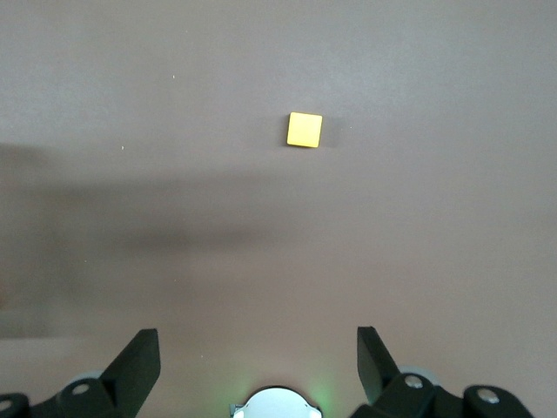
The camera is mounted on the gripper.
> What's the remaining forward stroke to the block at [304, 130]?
Roughly 0.394 meters.
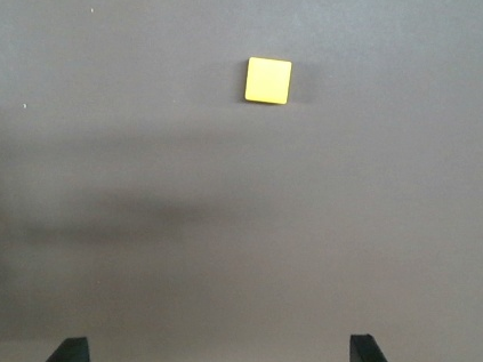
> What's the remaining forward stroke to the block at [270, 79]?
Roughly 0.382 meters.
